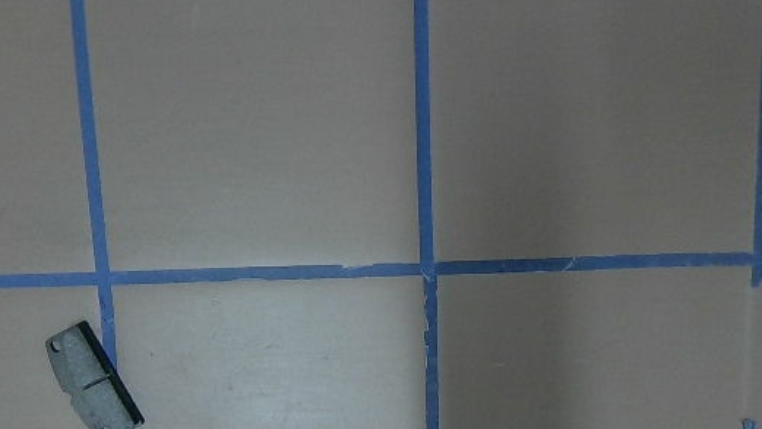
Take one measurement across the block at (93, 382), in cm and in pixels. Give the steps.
Physical span ~ 4.0 cm
Edges: (69, 397), (114, 370)
Apparent span = sqrt((114 - 69)**2 + (397 - 370)**2) = 52 px
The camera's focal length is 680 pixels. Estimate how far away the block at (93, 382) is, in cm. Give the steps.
Distance = focal length * physical span / apparent span = 680 * 4.0 / 52 = 52.3 cm
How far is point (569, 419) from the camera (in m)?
0.515
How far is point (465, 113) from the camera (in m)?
0.485
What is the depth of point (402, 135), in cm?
48.7
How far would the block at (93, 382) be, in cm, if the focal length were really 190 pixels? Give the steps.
Distance = focal length * physical span / apparent span = 190 * 4.0 / 52 = 14.6 cm
